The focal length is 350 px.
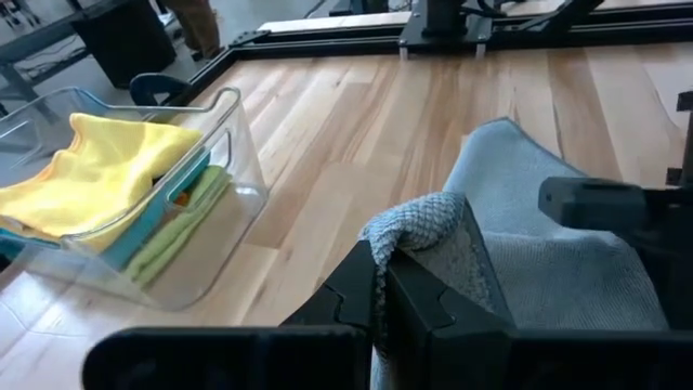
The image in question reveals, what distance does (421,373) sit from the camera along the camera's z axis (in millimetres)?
63

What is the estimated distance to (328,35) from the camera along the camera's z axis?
605 mm

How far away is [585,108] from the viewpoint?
36.2 cm

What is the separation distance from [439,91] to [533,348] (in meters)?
0.440

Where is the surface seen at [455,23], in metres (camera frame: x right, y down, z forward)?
(0.149, -0.245, 0.489)

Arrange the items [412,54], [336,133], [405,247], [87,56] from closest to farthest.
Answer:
[405,247] → [336,133] → [412,54] → [87,56]

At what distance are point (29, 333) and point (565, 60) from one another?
0.623 meters

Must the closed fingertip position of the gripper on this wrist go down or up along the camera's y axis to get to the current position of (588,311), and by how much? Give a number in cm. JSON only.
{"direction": "down", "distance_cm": 4.8}

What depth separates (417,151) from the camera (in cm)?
36.3

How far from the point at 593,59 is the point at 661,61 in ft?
0.212

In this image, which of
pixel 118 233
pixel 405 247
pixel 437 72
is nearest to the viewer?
pixel 405 247

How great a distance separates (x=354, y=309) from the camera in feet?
0.209

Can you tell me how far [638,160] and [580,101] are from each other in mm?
103

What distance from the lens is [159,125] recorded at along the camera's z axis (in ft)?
1.121

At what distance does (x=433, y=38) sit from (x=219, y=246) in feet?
1.330

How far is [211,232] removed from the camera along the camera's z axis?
1.073ft

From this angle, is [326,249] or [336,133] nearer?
[326,249]

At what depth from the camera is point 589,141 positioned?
12.87 inches

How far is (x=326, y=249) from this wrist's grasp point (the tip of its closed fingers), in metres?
0.186

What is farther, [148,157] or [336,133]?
[336,133]

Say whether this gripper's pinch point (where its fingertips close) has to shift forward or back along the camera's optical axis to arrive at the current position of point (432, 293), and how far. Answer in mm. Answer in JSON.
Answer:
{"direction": "back", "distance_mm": 39}

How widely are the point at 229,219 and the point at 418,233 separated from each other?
27.4cm

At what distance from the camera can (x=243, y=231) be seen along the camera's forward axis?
1.057ft

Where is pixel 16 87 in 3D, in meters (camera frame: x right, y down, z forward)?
(-2.453, -0.818, 2.567)

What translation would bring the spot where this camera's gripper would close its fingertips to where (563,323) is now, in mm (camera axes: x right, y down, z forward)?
(115, 54, 94)

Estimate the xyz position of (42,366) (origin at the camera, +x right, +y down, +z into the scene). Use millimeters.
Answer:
(-228, 125, 259)

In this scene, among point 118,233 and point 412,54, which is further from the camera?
point 412,54
